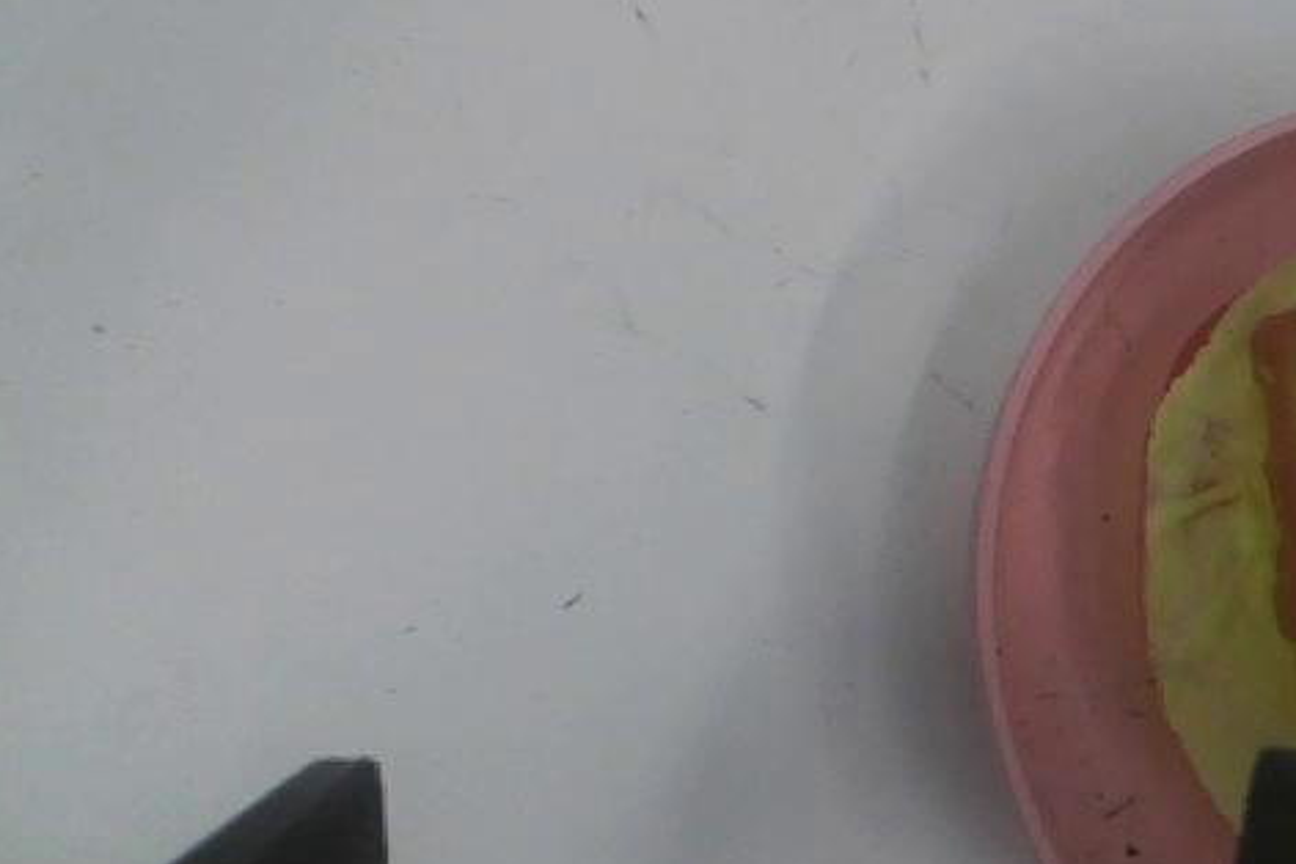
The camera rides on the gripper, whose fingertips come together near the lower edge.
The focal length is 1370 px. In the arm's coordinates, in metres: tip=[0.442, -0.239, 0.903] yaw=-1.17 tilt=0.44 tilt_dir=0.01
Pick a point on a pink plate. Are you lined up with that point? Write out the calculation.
Pink plate: pixel (1135, 846)
Going straight down, the gripper lands at: (661, 684)
Error right in the image ≈ 0.095 m
Error up in the image ≈ -0.034 m
Image right, in the arm's axes = (cos(yaw), sin(yaw)) = (cos(-1.17), sin(-1.17)) = (0.390, -0.921)
Image up, in the arm's axes = (-sin(yaw), cos(yaw)) = (0.921, 0.390)
Move = error right * image right + error up * image up = 0.095 * (0.390, -0.921) + (-0.034) * (0.921, 0.390) = (0.006, -0.101) m
Target = tip + move = (0.442, -0.239) + (0.006, -0.101) = (0.448, -0.340) m
Length of the move = sqrt(0.006^2 + (-0.101)^2) = 0.101 m
Lined up (within 0.02 m)? 0.101 >= 0.02, so no
